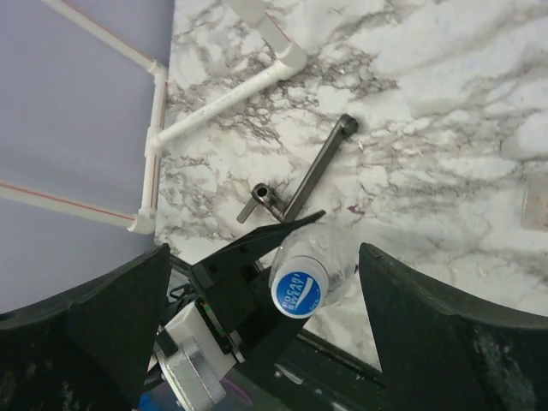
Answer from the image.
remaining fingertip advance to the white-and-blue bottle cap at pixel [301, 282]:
0.2 in.
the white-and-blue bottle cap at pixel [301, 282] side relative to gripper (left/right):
Right.
